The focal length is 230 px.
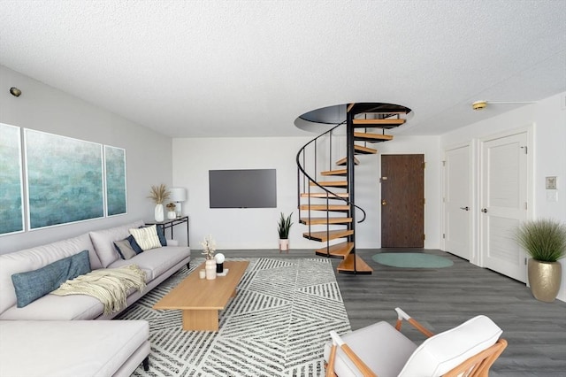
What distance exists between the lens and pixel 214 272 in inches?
104

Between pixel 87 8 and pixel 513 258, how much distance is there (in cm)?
536

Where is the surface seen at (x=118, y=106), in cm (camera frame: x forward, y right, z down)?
(316, -225, -112)

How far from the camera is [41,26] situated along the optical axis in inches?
60.9

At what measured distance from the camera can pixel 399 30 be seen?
5.25 feet

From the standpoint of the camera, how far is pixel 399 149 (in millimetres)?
5047

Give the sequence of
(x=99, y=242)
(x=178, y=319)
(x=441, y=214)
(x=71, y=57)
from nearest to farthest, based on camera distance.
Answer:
(x=71, y=57)
(x=178, y=319)
(x=99, y=242)
(x=441, y=214)

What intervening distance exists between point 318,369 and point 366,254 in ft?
10.7

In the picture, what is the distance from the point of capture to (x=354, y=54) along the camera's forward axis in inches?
74.3

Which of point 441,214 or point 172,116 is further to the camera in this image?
point 441,214

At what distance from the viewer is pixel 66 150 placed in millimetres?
2744

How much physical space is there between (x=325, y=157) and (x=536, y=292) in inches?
145

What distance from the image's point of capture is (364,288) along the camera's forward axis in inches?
122

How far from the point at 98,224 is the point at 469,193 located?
597 cm

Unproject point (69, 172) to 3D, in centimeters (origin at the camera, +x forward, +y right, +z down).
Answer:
(277, -255, -20)

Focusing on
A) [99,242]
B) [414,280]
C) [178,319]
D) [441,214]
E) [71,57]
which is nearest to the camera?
[71,57]

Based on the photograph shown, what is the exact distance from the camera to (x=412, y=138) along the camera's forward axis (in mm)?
5031

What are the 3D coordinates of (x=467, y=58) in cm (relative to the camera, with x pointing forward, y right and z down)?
(196, 156, -110)

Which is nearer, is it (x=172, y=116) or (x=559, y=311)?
(x=559, y=311)

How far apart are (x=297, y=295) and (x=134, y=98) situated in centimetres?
316

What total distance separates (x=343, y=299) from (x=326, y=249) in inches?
26.5

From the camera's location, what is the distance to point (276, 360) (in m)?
1.82

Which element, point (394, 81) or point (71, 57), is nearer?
point (71, 57)
